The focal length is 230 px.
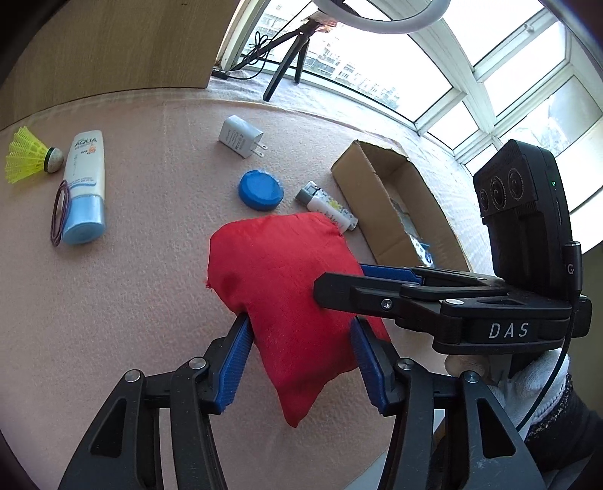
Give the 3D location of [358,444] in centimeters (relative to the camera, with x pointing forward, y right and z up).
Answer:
(17.2, 5.6, -18.9)

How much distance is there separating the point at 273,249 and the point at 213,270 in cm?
3.4

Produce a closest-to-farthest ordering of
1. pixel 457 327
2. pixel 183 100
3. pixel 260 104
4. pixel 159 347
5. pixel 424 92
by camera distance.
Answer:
pixel 457 327 → pixel 159 347 → pixel 183 100 → pixel 260 104 → pixel 424 92

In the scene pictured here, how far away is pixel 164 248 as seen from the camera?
170mm

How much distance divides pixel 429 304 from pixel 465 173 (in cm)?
171.8

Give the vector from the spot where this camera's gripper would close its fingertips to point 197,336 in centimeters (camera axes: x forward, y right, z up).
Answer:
(2.7, -8.0, -2.6)

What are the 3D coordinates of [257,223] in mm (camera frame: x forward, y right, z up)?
(128, -26, 19)

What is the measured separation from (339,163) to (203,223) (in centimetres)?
21.0

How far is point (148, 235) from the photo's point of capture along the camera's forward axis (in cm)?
16.7

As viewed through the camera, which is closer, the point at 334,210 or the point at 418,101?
the point at 334,210

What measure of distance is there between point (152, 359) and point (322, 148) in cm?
36.8

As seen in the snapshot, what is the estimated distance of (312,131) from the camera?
0.369 metres

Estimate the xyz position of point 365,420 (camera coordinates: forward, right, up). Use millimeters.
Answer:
(189, 64, -168)

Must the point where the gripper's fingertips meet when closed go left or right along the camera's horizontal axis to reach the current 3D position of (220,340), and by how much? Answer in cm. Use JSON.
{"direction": "left", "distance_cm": 3.6}

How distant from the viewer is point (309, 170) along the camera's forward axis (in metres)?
0.310

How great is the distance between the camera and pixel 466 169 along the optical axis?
129.9cm

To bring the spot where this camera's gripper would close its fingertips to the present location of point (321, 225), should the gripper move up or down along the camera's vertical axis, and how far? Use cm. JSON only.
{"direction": "up", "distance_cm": 5.5}

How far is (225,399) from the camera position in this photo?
0.221ft

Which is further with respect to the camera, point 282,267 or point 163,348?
point 163,348

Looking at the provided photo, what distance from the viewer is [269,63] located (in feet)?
1.354

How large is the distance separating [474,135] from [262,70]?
4.945 feet

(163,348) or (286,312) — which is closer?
(286,312)

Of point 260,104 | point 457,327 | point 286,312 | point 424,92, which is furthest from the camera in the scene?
point 424,92

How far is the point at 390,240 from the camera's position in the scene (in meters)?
0.266

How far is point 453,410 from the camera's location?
56mm

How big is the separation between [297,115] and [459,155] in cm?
151.0

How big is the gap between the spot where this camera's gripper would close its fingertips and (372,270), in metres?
0.056
